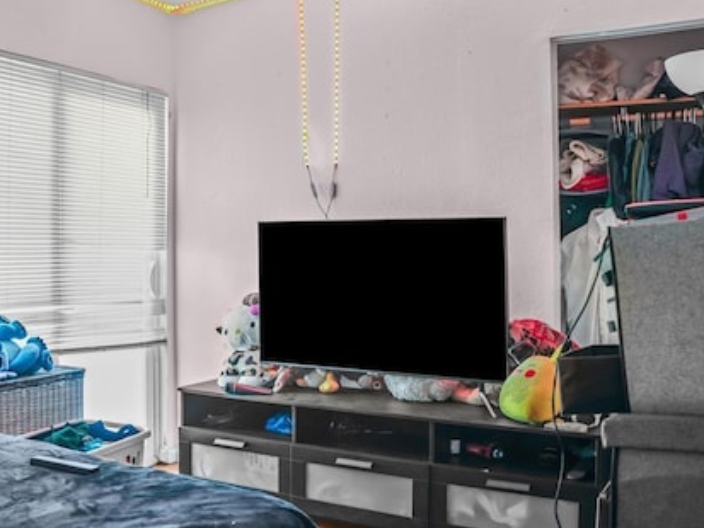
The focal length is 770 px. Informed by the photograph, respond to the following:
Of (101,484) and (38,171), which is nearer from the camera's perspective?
(101,484)

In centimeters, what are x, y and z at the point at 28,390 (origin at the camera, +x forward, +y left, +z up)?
(309, 134, -53)

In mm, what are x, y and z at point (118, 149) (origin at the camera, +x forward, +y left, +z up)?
(4005, 1228, 606)

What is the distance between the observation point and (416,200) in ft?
12.2

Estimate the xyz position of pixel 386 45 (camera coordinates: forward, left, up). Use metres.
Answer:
(3.79, -0.16, 1.05)

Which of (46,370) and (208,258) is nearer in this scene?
(46,370)

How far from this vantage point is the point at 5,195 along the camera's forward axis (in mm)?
3405

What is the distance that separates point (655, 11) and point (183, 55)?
7.91 feet

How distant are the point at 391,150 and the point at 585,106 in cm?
88

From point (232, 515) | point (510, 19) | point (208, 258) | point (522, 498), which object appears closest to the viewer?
point (232, 515)

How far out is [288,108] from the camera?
13.2ft

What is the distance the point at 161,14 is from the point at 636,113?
8.28ft

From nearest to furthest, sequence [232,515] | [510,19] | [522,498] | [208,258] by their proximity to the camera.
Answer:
1. [232,515]
2. [522,498]
3. [510,19]
4. [208,258]

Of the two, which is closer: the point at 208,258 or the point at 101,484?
the point at 101,484

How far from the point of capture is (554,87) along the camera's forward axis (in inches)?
137

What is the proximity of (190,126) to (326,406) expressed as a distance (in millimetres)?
1890

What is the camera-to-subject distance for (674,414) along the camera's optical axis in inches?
67.6

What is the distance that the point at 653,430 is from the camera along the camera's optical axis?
5.62ft

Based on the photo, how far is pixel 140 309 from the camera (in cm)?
413

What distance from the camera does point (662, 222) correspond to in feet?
5.66

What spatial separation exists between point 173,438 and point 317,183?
5.44 ft

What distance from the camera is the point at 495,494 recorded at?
2975 mm

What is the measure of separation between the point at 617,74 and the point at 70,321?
283 cm
